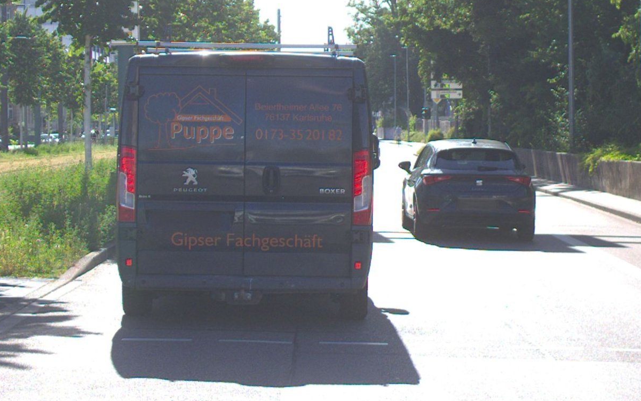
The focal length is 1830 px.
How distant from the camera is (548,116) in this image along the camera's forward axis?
6606 centimetres

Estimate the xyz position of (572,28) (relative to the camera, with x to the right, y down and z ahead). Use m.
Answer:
(8.60, -5.82, 62.38)

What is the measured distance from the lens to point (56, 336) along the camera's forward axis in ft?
44.7

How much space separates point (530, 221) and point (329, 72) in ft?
39.8

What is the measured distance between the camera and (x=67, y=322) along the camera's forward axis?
1460 cm

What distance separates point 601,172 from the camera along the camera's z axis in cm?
4521

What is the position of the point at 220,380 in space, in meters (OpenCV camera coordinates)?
(-0.62, 1.11, 11.36)

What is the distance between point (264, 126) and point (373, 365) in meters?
2.40

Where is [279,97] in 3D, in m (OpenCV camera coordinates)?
(-0.31, -0.78, 13.82)

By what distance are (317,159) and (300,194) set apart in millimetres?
291

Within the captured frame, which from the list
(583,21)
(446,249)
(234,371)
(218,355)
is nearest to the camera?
(234,371)

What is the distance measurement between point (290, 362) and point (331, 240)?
1.86 m

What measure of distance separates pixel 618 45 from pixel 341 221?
4127 cm

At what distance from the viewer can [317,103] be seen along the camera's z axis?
13.8 meters

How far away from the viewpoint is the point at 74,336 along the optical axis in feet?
45.3

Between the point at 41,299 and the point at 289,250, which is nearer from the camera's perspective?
the point at 289,250

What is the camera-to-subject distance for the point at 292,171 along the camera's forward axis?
13.8 metres

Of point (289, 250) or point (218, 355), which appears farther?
point (289, 250)

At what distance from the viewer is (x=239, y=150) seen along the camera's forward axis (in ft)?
45.5

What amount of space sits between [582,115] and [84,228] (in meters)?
35.8

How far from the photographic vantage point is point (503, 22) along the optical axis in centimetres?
6893

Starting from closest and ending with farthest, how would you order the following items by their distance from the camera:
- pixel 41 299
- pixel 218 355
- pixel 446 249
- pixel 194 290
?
1. pixel 218 355
2. pixel 194 290
3. pixel 41 299
4. pixel 446 249

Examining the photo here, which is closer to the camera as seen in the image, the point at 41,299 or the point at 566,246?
the point at 41,299
